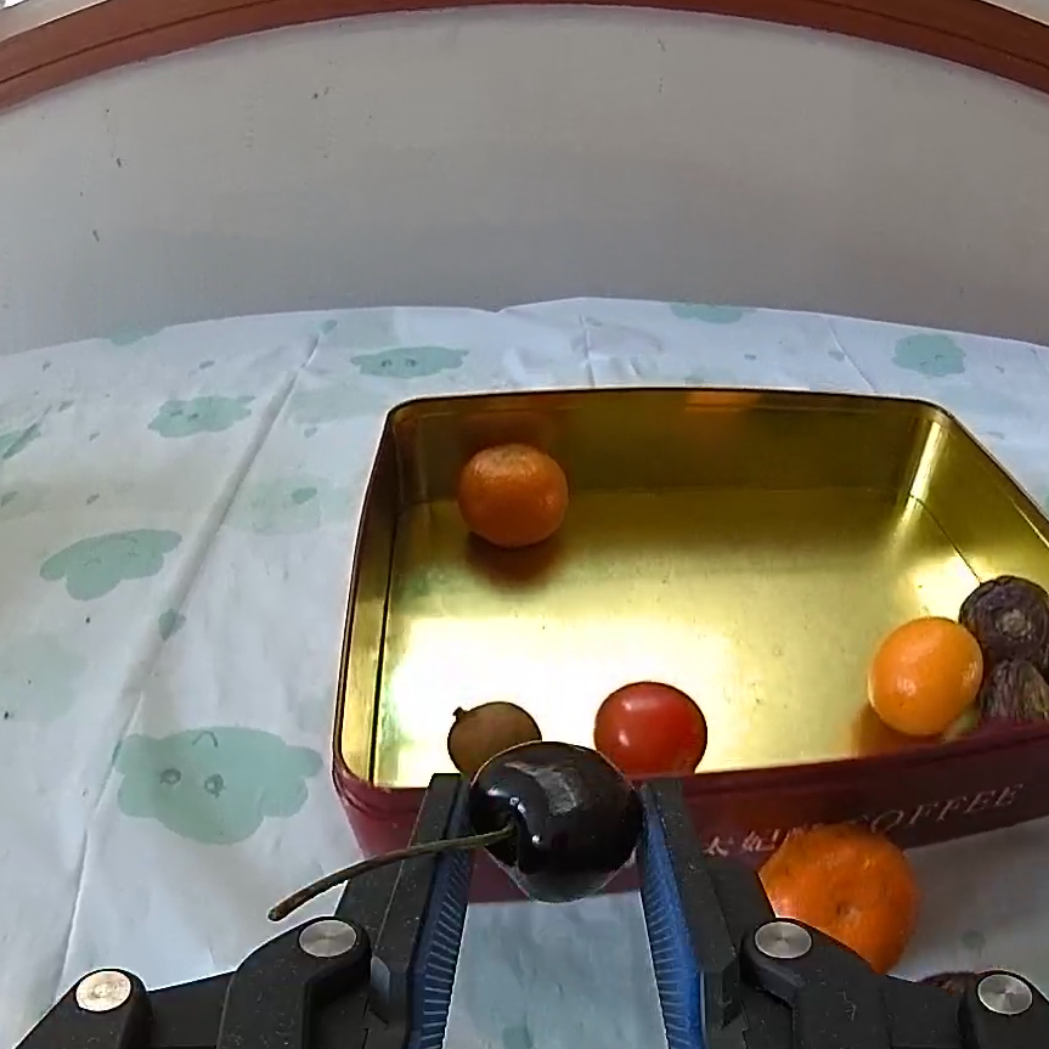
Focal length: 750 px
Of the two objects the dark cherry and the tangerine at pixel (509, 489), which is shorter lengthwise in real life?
dark cherry
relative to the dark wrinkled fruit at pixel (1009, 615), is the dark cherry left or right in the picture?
left
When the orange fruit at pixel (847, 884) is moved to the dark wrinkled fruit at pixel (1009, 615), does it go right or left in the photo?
right
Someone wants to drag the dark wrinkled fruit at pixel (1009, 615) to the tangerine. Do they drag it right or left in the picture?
left
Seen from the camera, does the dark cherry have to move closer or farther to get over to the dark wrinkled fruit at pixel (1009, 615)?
farther
